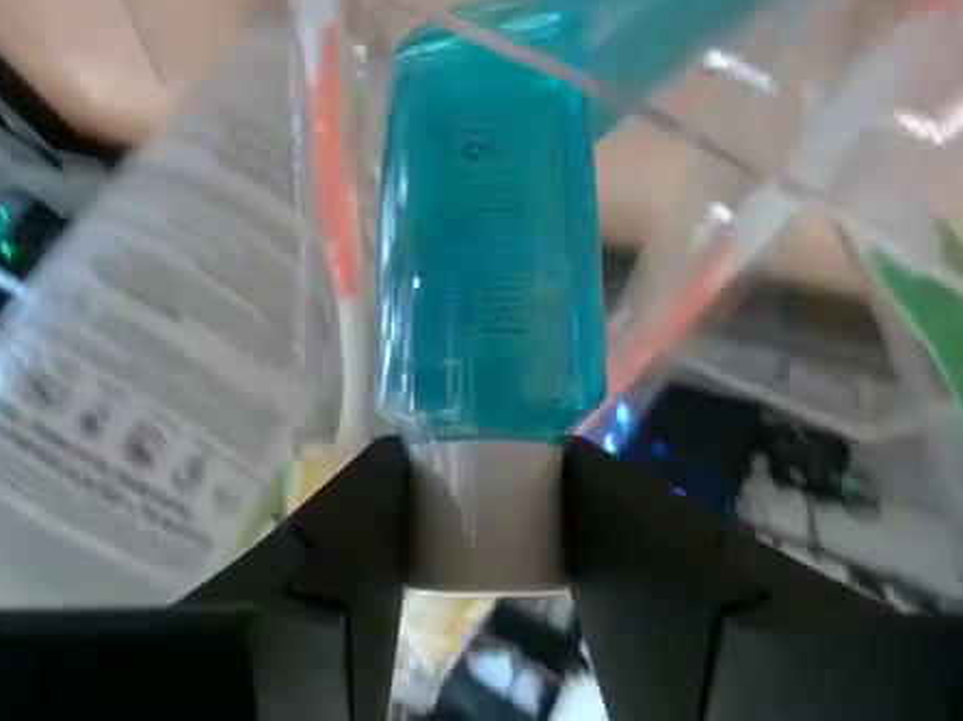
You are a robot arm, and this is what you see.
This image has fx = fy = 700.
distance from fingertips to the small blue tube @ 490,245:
4 cm
